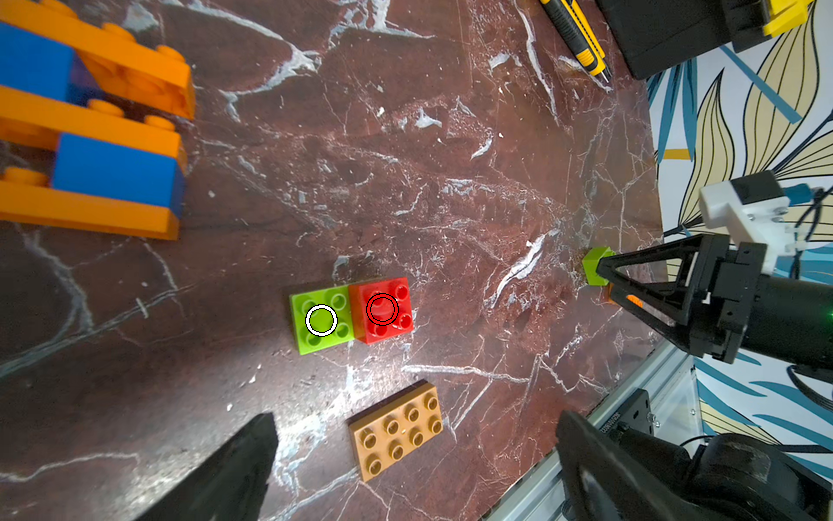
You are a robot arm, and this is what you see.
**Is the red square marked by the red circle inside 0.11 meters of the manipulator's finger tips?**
Yes

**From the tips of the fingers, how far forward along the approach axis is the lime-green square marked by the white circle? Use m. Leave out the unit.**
0.072

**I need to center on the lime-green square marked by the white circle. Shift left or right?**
left

